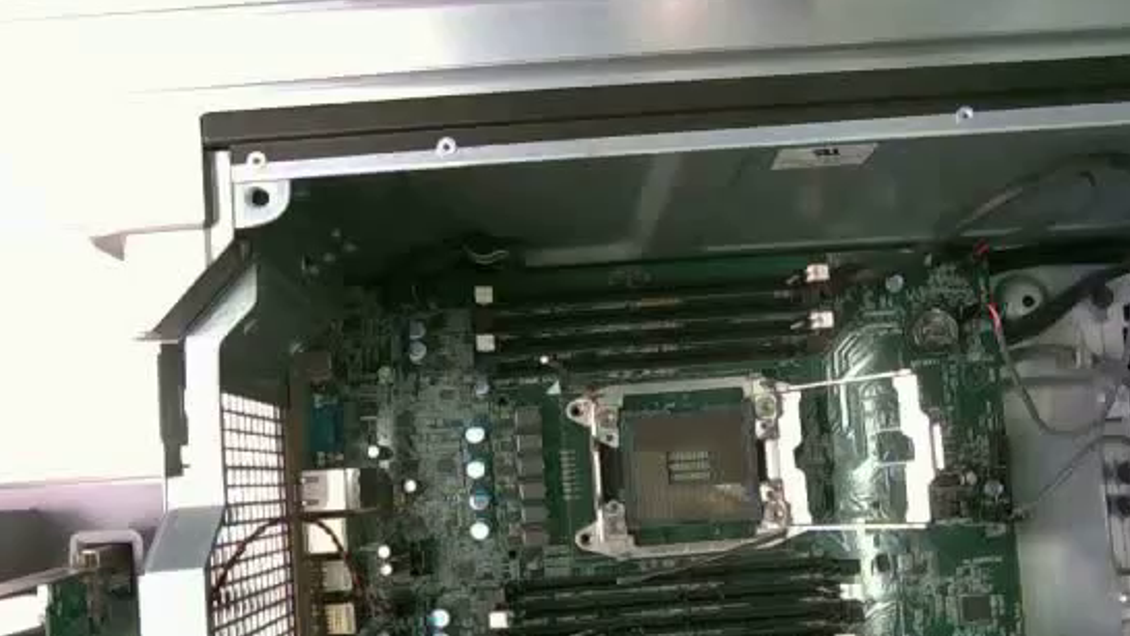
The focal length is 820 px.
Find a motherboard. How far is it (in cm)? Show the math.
Pixel: (733, 465)
Endpoints: (340, 525), (1010, 525)
Span in pixels = 1010 - 340 = 670 px
Real span ≈ 28.9 cm
Distance from the camera = focal length · real span / span in pixels = 820 · 28.9 / 670 = 35.4 cm
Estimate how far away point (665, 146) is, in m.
0.213
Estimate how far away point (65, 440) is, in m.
0.376
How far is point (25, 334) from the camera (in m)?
0.379
